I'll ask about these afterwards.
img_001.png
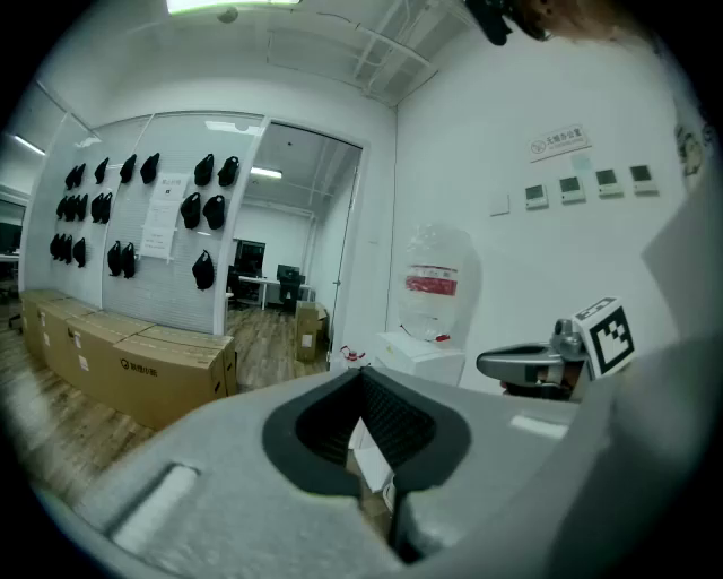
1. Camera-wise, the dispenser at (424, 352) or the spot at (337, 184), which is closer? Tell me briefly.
the dispenser at (424, 352)
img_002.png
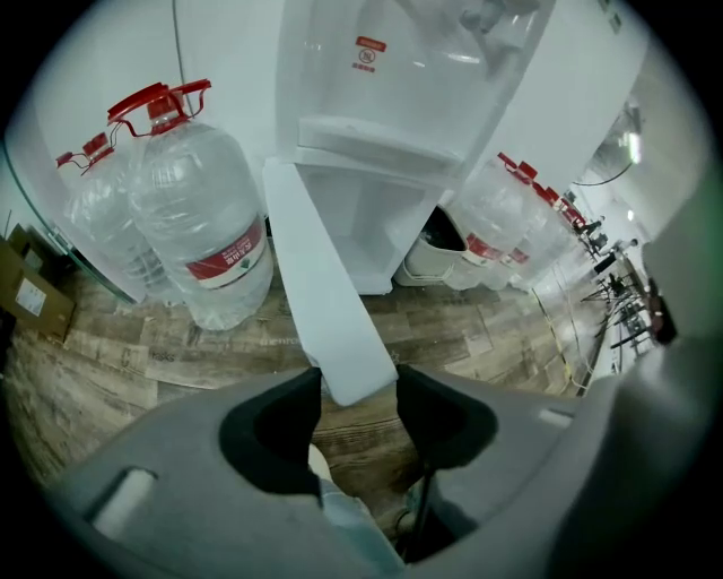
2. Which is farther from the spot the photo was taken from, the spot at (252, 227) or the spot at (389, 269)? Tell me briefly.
It would be the spot at (389, 269).
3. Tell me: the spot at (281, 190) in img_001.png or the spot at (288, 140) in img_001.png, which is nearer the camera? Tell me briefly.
That's the spot at (288, 140) in img_001.png.
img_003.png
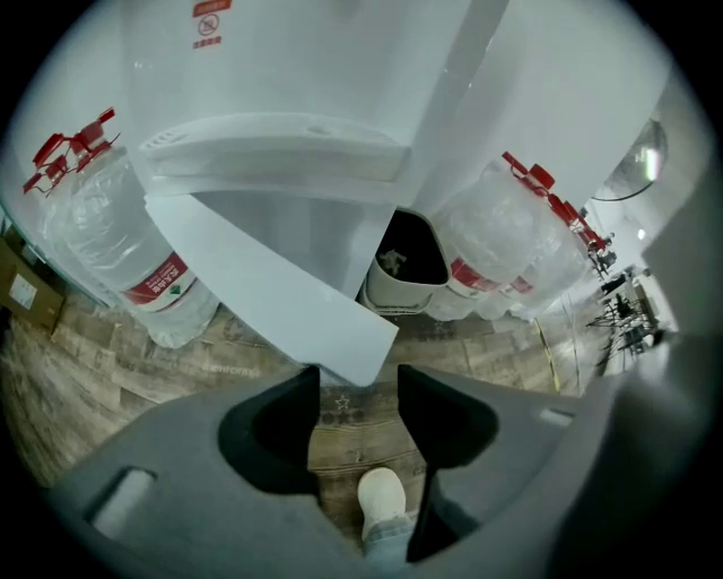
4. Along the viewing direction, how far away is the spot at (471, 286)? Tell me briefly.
Estimated at 41 centimetres.
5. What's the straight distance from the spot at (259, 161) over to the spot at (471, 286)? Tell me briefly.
The distance is about 49 centimetres.
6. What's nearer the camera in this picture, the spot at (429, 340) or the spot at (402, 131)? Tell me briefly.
It's the spot at (402, 131).
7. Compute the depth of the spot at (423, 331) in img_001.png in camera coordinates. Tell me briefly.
The camera is 66 centimetres from the spot at (423, 331) in img_001.png.
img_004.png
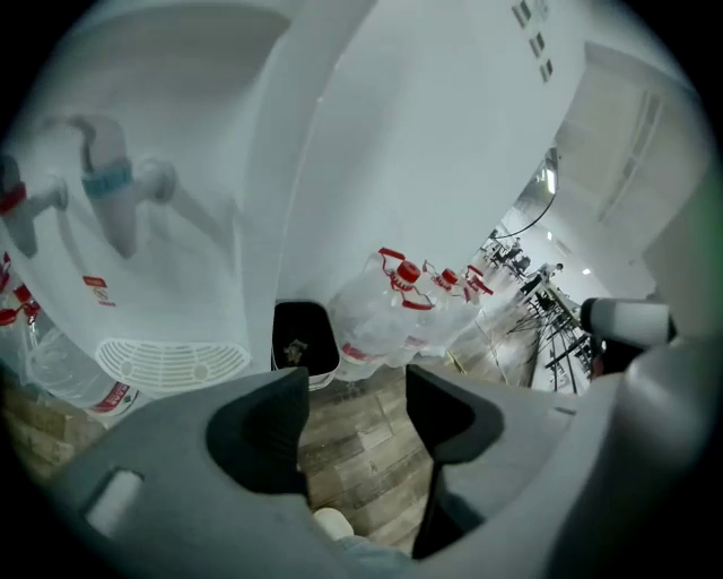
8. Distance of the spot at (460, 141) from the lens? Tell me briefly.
Approximately 35 centimetres.
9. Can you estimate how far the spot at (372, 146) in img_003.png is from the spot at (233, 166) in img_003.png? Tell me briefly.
Looks like 10 centimetres.
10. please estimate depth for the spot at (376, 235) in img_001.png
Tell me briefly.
I'd estimate 147 centimetres.
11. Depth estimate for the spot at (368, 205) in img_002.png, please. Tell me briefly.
That's 47 centimetres.
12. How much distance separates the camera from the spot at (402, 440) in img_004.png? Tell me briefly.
It's 55 centimetres away.
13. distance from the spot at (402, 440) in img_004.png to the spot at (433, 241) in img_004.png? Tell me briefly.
Looks like 82 centimetres.
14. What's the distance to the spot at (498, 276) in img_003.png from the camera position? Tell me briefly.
Approximately 35 centimetres.
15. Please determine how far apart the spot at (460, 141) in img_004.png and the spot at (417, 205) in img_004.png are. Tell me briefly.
About 23 centimetres apart.
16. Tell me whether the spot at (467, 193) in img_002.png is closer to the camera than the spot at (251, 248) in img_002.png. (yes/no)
no
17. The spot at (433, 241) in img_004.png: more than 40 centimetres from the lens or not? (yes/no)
yes
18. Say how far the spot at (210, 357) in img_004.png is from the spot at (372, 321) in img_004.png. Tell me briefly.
I get 33 centimetres.
